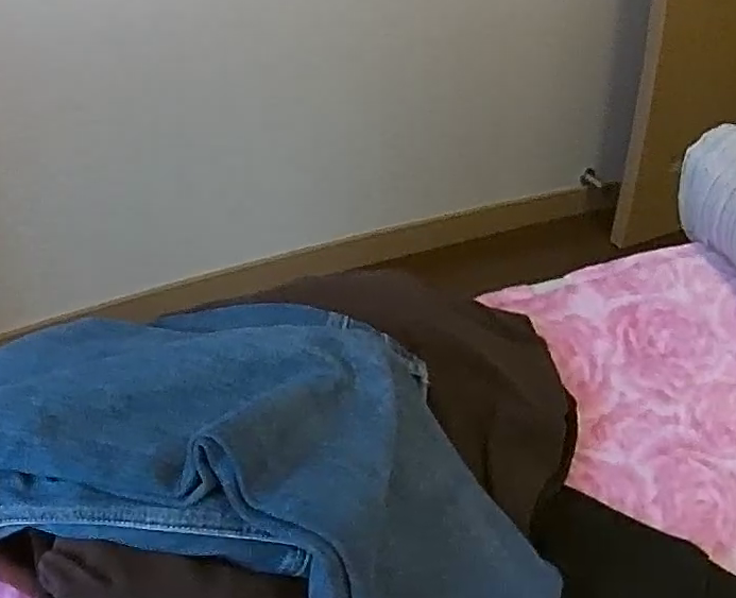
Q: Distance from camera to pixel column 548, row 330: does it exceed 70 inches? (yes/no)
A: No.
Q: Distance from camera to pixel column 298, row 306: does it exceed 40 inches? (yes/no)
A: No.
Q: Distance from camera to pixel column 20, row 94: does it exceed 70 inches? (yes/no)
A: No.
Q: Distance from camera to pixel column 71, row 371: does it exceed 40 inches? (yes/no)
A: No.
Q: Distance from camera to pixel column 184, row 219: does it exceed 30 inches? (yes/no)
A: Yes.
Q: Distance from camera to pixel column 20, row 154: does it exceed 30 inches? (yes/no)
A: Yes.
